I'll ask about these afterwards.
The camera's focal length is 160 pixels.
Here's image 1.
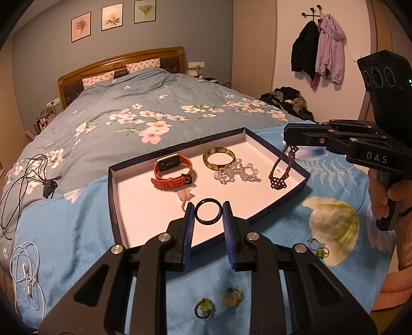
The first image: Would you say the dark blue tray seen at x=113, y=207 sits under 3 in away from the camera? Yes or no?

No.

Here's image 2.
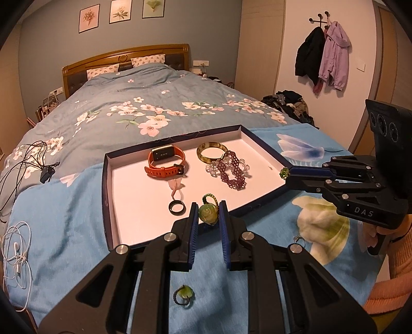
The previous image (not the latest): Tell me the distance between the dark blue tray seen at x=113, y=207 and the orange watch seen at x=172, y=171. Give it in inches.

Approximately 4.9 in.

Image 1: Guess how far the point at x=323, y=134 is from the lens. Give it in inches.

Approximately 4.6 in.

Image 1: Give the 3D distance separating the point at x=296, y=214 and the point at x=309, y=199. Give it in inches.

Approximately 1.8 in.

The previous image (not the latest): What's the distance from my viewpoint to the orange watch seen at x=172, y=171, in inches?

Approximately 10.9 in.

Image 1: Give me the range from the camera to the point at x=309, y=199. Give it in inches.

Approximately 8.8 in.

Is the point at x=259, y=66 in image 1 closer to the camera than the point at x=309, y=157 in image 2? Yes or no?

No.

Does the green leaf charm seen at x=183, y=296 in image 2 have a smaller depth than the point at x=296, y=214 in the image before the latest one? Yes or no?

Yes.

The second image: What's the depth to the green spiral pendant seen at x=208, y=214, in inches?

Approximately 4.7 in.

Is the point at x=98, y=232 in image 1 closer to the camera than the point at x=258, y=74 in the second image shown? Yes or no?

Yes.

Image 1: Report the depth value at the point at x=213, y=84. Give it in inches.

Approximately 48.8 in.

